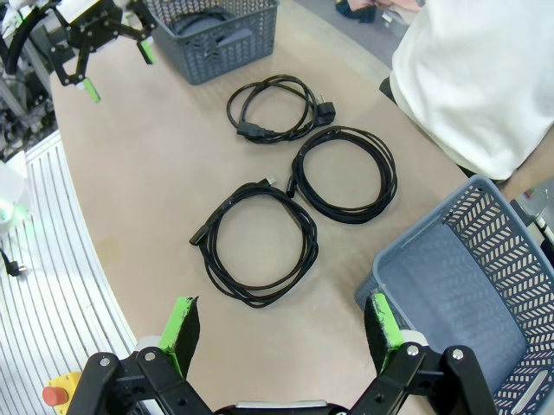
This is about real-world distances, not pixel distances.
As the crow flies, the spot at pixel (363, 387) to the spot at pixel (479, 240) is 27 centimeters.
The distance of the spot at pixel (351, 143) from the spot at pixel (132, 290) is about 42 centimeters.
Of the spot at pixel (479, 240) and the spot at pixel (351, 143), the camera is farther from the spot at pixel (351, 143).
